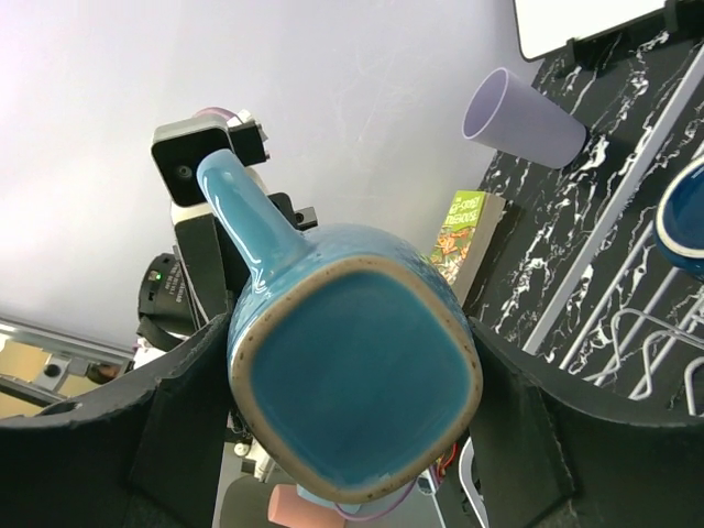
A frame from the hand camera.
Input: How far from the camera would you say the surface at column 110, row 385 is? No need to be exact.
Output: about 9 centimetres
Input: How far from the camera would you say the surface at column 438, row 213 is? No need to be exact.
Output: about 78 centimetres
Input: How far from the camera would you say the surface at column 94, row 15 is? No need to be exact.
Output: about 60 centimetres
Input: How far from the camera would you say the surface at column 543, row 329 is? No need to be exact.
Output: about 46 centimetres
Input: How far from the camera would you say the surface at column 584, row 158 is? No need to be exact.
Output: about 50 centimetres
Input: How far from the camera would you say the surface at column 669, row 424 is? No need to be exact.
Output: about 5 centimetres
